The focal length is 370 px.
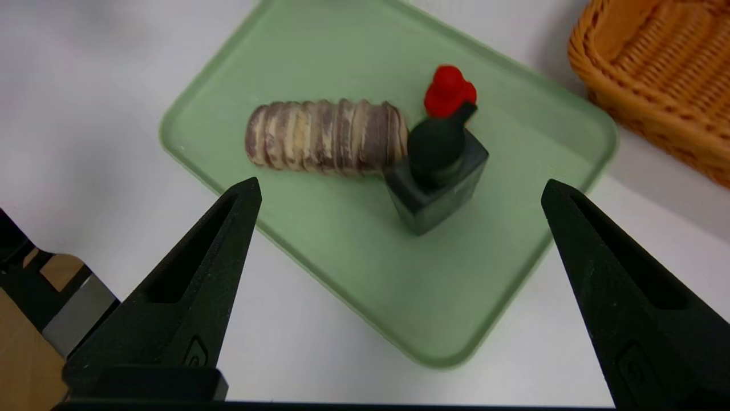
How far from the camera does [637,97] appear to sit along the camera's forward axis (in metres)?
0.25

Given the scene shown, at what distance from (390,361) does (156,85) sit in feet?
1.26

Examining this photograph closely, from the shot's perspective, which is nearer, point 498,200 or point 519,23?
point 498,200

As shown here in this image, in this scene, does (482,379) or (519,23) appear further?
(519,23)

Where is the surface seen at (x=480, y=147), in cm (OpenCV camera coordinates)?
(7.1, -3.8, 23.4)

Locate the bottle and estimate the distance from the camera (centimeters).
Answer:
(436, 171), 20.6 centimeters

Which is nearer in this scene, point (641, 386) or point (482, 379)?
point (641, 386)

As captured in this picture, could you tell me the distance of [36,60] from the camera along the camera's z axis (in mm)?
449

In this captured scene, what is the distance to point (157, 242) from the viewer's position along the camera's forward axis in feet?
1.21

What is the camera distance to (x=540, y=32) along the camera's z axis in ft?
1.17

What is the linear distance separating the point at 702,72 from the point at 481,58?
18.4 cm

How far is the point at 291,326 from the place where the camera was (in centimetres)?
33.0

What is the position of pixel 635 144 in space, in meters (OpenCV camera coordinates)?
(0.233, -0.055, 0.320)

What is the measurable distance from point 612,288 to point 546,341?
0.814ft

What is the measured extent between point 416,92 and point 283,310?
0.24m

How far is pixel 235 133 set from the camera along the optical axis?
15.00 inches

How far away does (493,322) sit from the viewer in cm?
30.2

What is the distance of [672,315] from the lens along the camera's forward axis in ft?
0.23
